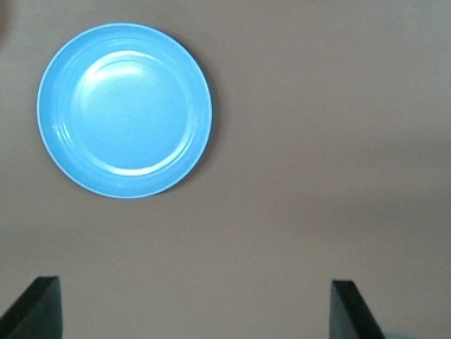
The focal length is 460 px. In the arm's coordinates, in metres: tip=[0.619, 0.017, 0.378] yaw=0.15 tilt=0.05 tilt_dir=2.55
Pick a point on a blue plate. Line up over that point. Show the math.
Blue plate: pixel (123, 110)
Spot straight below the gripper: (228, 146)
Error right in the image ≈ -0.123 m
Error up in the image ≈ 0.044 m
Image right, in the arm's axes = (cos(yaw), sin(yaw)) = (cos(0.15), sin(0.15)) = (0.989, 0.149)
Image up, in the arm's axes = (-sin(yaw), cos(yaw)) = (-0.149, 0.989)
Move = error right · image right + error up · image up = -0.123 · (0.989, 0.149) + 0.044 · (-0.149, 0.989) = (-0.128, 0.025) m
New position = tip + move = (0.619, 0.017) + (-0.128, 0.025) = (0.491, 0.042) m
Distance to move = √((-0.128)² + 0.025²) = 0.130 m
Lined up before moving (within 0.02 m)? 0.130 ≥ 0.02, so no
